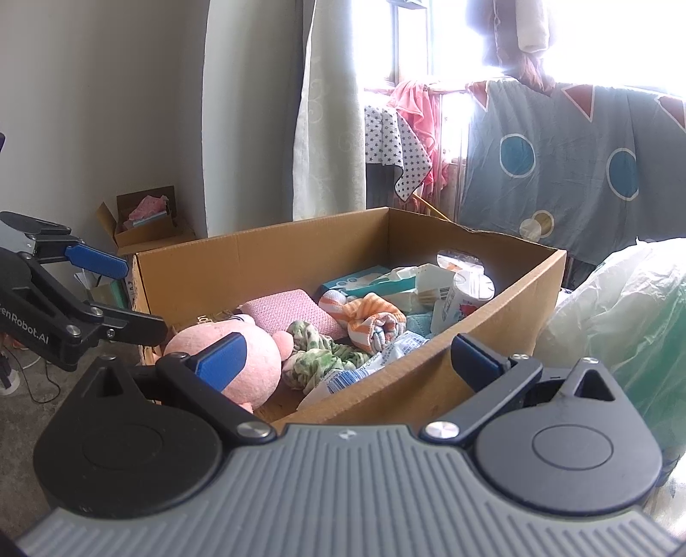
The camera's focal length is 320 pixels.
Q: What's the distance between the surface at (441, 56) and the surface at (91, 374) in m?
A: approximately 2.173 meters
Q: Is the separation between the surface at (172, 277) and the camera under 0.6 meters? (Y/N)
A: Y
Q: which is nearer, the surface at (352, 274) or the surface at (273, 404)
A: the surface at (273, 404)
Q: Estimate the distance from the camera to the surface at (441, 56). Measure in m.
A: approximately 1.619 meters
Q: Where along the depth axis is the surface at (91, 374), counting from the camera in m?
A: approximately 0.074 meters
Q: Would you say the surface at (535, 292) sits under 0.1 meters away from the camera? (Y/N)
A: N
